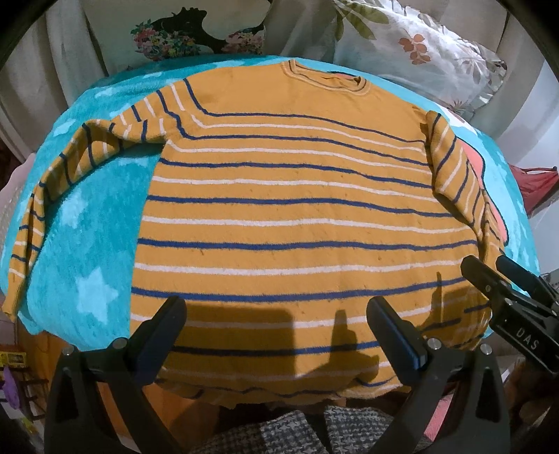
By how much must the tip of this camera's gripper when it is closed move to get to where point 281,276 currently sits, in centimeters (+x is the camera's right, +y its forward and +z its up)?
(0.5, 2.3, 0.4)

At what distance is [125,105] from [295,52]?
364mm

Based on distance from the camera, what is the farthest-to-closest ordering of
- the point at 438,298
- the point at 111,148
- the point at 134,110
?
the point at 134,110 > the point at 111,148 > the point at 438,298

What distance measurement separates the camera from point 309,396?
12.6 centimetres

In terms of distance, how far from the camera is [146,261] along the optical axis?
14.8 centimetres

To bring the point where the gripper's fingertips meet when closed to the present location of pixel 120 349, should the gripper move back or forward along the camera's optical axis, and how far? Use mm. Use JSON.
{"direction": "back", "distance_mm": 74}

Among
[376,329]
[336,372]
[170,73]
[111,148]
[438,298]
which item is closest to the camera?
[376,329]

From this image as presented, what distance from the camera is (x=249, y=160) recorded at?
0.194m

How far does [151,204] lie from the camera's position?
6.54 inches

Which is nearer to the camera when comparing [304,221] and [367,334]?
[367,334]

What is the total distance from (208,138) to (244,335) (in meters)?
0.189

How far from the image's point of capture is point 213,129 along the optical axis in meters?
0.208

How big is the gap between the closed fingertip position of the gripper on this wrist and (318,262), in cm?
4.5

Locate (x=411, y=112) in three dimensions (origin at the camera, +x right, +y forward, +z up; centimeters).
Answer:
(23.4, 27.2, 20.7)

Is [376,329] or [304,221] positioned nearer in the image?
[376,329]

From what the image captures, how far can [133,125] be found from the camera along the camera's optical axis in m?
0.178

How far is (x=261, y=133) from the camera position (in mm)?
210

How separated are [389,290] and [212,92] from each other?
30.2 cm

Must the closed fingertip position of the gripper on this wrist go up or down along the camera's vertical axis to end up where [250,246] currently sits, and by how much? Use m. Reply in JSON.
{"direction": "up", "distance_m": 0.025}

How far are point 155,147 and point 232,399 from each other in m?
0.256

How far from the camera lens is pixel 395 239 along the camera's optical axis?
175 millimetres

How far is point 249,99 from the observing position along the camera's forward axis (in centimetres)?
23.5

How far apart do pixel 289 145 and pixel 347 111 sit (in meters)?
0.117

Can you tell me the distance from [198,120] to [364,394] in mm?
312

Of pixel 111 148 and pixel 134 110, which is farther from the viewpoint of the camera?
pixel 134 110

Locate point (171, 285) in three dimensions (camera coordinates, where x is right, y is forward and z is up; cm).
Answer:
(-7.8, 14.4, -3.8)

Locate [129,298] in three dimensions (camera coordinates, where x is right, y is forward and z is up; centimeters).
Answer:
(-12.0, 14.2, -5.3)
